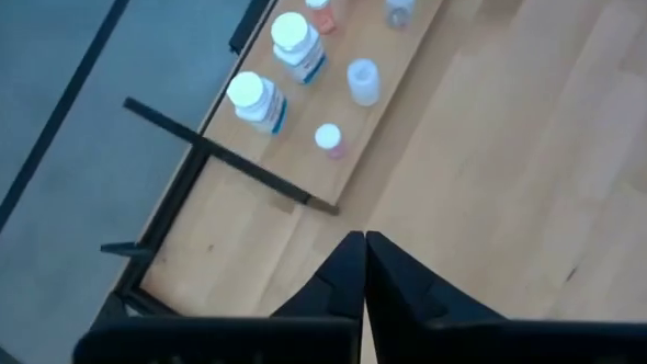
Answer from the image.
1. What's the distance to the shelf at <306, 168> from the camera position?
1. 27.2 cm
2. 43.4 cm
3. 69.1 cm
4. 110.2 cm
2. 43.4 cm
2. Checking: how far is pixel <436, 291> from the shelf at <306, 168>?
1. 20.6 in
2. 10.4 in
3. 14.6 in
3. 14.6 in
